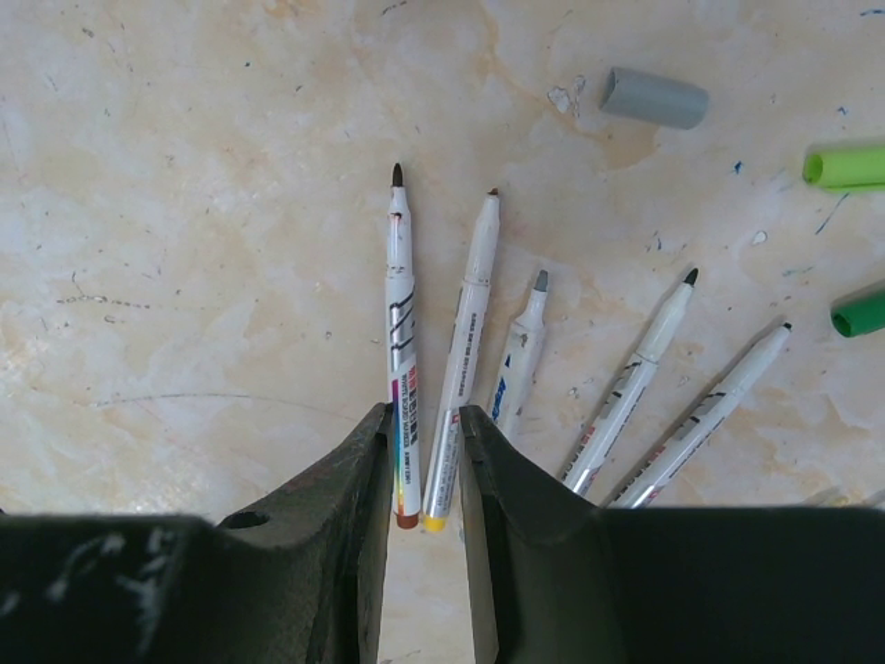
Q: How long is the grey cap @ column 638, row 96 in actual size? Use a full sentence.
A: Along its longest axis, the grey cap @ column 638, row 96 measures 0.031 meters.
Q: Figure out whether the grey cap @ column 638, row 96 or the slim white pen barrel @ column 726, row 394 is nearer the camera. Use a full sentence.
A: In this photo, of the slim white pen barrel @ column 726, row 394 and the grey cap @ column 638, row 96, the one closer to the camera is the grey cap.
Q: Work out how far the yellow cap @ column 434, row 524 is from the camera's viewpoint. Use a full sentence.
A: From the lens, the yellow cap @ column 434, row 524 is about 0.209 meters away.
